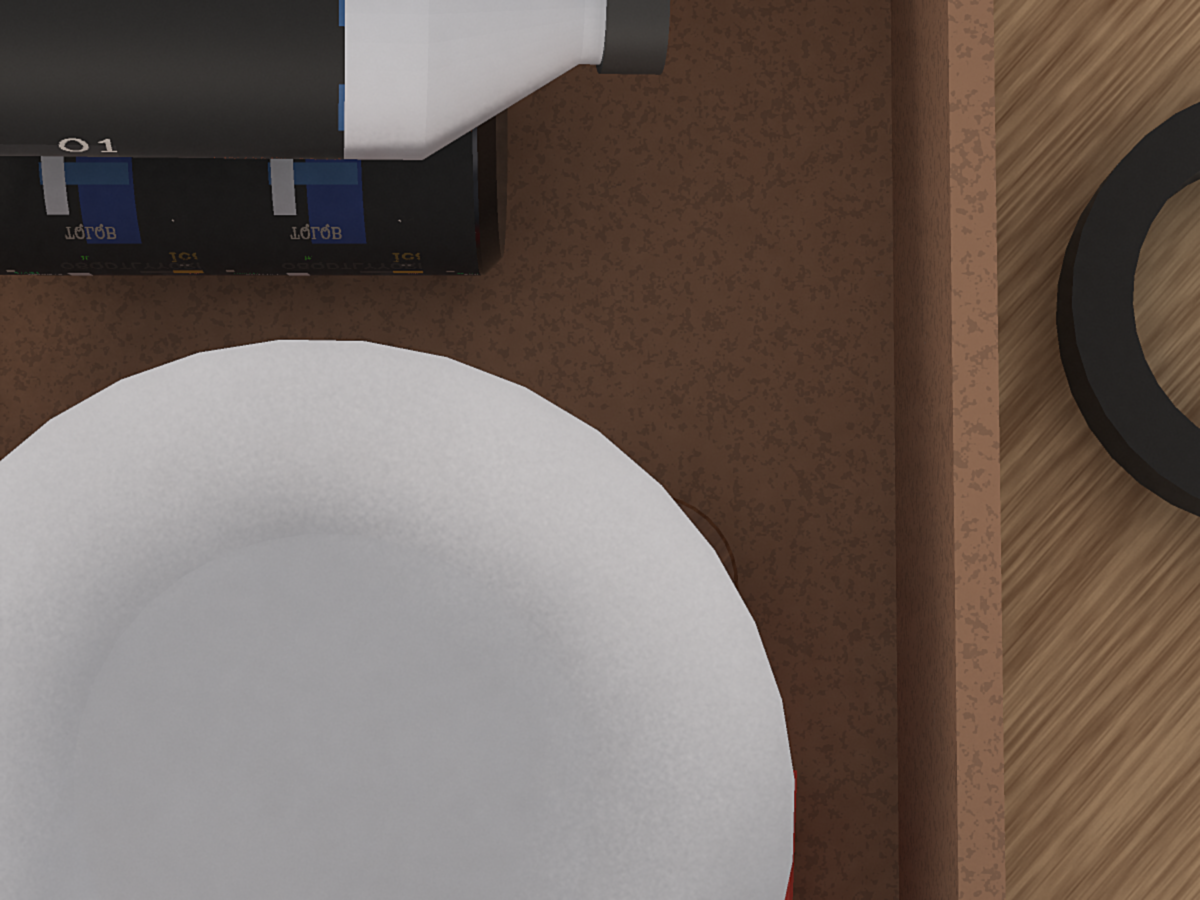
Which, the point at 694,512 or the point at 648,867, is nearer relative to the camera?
the point at 648,867

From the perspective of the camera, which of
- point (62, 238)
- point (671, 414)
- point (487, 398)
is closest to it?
point (487, 398)

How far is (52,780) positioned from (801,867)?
18.3 cm

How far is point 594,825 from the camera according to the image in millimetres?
562

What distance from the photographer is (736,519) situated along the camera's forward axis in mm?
655

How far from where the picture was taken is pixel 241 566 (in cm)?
55.8

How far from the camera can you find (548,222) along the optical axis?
0.663 m

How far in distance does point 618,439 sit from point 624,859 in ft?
0.430

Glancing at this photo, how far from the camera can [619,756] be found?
55.7 centimetres

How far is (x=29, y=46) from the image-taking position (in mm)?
532

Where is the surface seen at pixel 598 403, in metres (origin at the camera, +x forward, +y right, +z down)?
(0.658, 0.000, -0.011)

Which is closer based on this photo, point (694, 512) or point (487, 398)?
point (487, 398)

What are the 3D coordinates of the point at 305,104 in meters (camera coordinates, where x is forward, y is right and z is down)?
(0.545, -0.059, -0.069)

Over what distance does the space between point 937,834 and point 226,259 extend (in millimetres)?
206

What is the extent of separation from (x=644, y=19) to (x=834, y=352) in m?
0.128

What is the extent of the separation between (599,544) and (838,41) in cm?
18.1

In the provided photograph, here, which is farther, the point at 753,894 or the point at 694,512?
the point at 694,512

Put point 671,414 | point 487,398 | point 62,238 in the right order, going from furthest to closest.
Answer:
1. point 671,414
2. point 62,238
3. point 487,398

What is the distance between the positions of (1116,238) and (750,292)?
0.289ft

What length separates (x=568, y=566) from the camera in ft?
1.799

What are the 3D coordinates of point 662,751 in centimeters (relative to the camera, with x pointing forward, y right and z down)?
(55.3, 1.3, 6.1)

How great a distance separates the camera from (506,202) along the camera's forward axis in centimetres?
65.6

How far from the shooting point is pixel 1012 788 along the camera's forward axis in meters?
0.650
